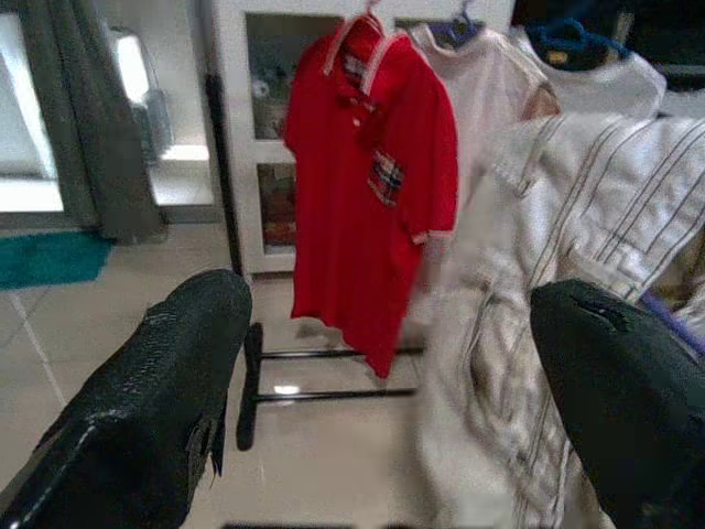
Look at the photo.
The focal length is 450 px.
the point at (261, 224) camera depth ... 1234 mm
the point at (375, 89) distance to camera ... 660 mm
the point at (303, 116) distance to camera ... 782 mm
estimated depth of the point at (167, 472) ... 65 mm
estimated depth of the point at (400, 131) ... 696 mm
